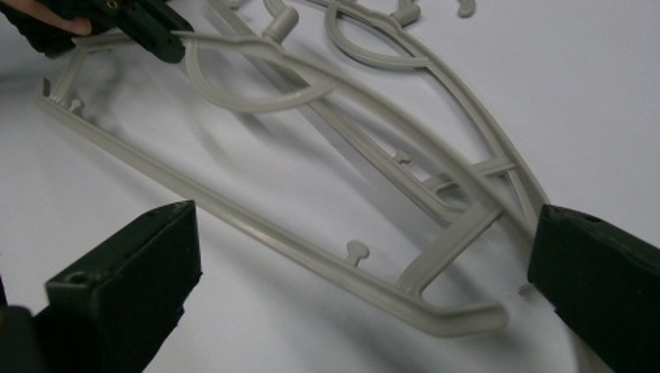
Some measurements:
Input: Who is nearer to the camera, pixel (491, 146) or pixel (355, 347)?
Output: Pixel (355, 347), by the look of it.
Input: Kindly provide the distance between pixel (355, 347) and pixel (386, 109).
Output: My estimate is 150 mm.
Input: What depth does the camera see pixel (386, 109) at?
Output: I'd say 231 mm.
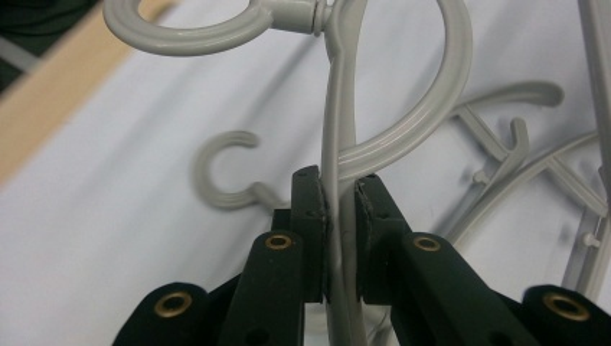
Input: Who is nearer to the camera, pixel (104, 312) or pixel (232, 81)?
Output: Pixel (104, 312), by the look of it.
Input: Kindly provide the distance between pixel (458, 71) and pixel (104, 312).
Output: My estimate is 261 mm.
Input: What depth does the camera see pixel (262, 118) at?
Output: I'd say 266 mm.
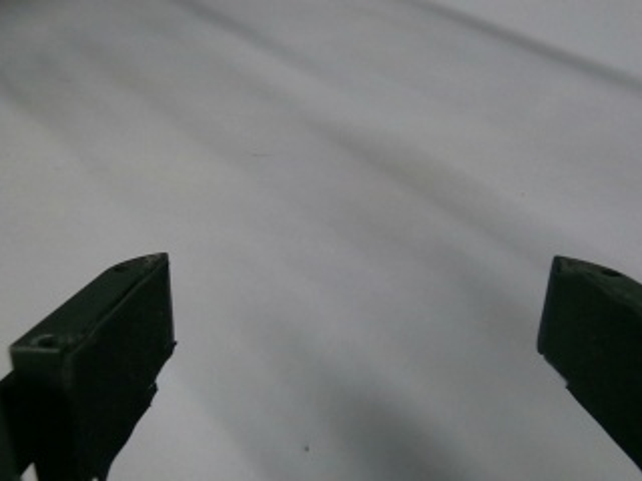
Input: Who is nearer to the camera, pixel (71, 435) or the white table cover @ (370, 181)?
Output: Pixel (71, 435), by the look of it.
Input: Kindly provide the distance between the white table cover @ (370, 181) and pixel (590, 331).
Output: My estimate is 131 mm.
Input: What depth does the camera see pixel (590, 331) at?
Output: I'd say 79 mm.
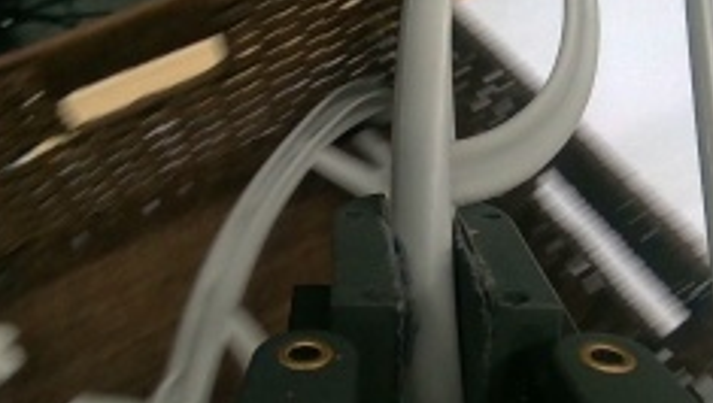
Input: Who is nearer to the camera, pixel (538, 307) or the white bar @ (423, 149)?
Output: Pixel (538, 307), by the look of it.
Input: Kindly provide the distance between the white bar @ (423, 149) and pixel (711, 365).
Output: My estimate is 189 mm.
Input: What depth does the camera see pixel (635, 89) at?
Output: I'd say 422 mm.
